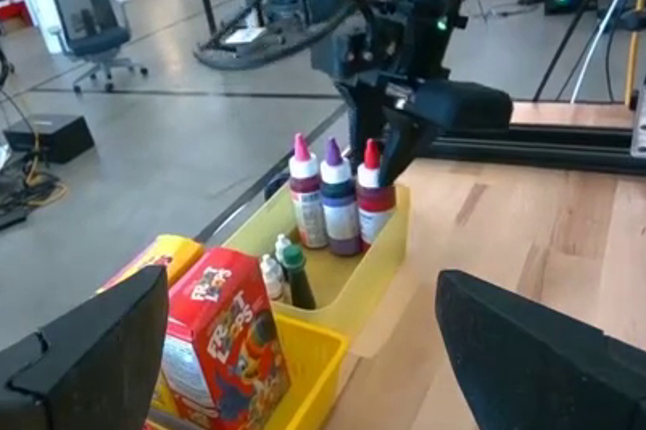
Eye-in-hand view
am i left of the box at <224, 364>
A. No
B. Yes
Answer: A
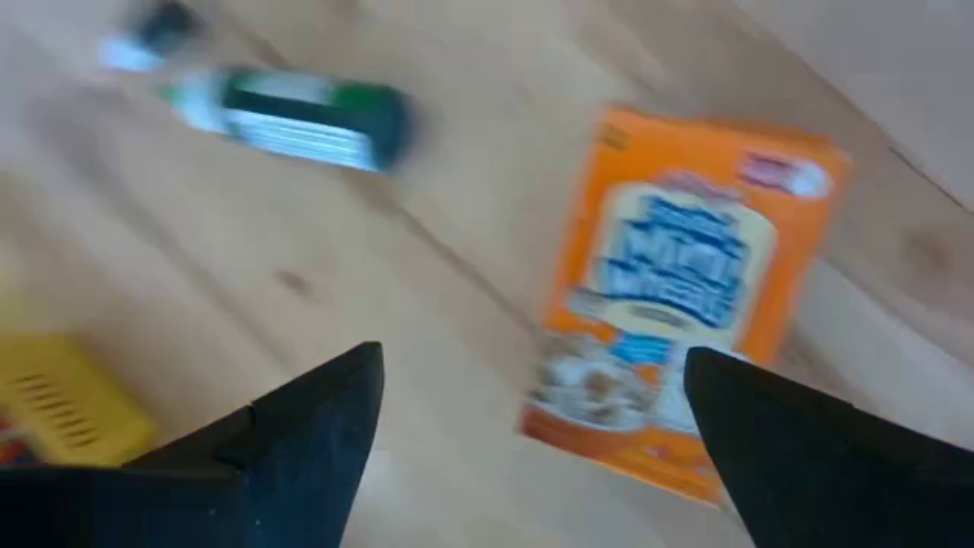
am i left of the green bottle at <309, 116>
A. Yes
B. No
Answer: B
